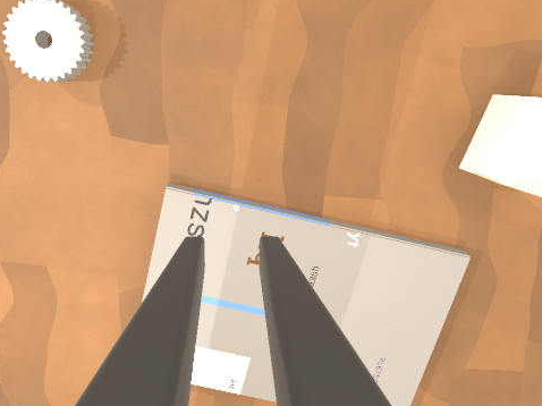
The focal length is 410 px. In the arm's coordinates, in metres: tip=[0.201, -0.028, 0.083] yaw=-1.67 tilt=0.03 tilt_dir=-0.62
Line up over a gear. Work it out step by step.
Gear: pixel (35, 39)
Spot straight below the gripper: (228, 170)
Error right in the picture ≈ -0.095 m
Error up in the picture ≈ 0.070 m
Picture right, in the arm's axes = (cos(yaw), sin(yaw)) = (cos(-1.67), sin(-1.67)) = (-0.099, -0.995)
Picture up, in the arm's axes = (-sin(yaw), cos(yaw)) = (0.995, -0.099)
Move = error right × picture right + error up × picture up = -0.095 × (-0.099, -0.995) + 0.070 × (0.995, -0.099) = (0.079, 0.088) m
Goal = tip + move = (0.201, -0.028) + (0.079, 0.088) = (0.280, 0.060) m
Length of the move = √(0.079² + 0.088²) = 0.118 m
Already lined up (within 0.02 m)? 0.118 ≥ 0.02, so no
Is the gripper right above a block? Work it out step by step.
Block: pixel (526, 145)
Spot straight below the gripper: (228, 170)
Error right in the picture ≈ 0.137 m
Error up in the picture ≈ 0.019 m
Picture right, in the arm's axes = (cos(yaw), sin(yaw)) = (cos(-1.67), sin(-1.67)) = (-0.099, -0.995)
Picture up, in the arm's axes = (-sin(yaw), cos(yaw)) = (0.995, -0.099)
Move = error right × picture right + error up × picture up = 0.137 × (-0.099, -0.995) + 0.019 × (0.995, -0.099) = (0.005, -0.138) m
Goal = tip + move = (0.201, -0.028) + (0.005, -0.138) = (0.206, -0.166) m
Length of the move = √(0.005² + (-0.138)²) = 0.138 m
Lined up (within 0.02 m)? 0.138 ≥ 0.02, so no
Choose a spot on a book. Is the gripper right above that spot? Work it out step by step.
Book: pixel (340, 262)
Spot straight below the gripper: (228, 170)
Error right in the picture ≈ 0.063 m
Error up in the picture ≈ -0.052 m
Picture right, in the arm's axes = (cos(yaw), sin(yaw)) = (cos(-1.67), sin(-1.67)) = (-0.099, -0.995)
Picture up, in the arm's axes = (-sin(yaw), cos(yaw)) = (0.995, -0.099)
Move = error right × picture right + error up × picture up = 0.063 × (-0.099, -0.995) + (-0.052) × (0.995, -0.099) = (-0.058, -0.058) m
Goal = tip + move = (0.201, -0.028) + (-0.058, -0.058) = (0.143, -0.086) m
Length of the move = √((-0.058)² + (-0.058)²) = 0.082 m
Lined up (within 0.02 m)? 0.082 ≥ 0.02, so no
